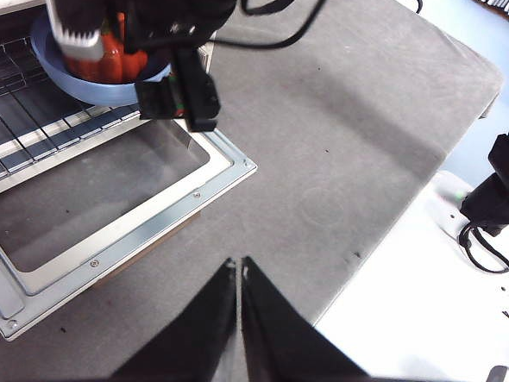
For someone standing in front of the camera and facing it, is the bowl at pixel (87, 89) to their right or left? Right.
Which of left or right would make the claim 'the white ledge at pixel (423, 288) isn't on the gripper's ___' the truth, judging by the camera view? Left.
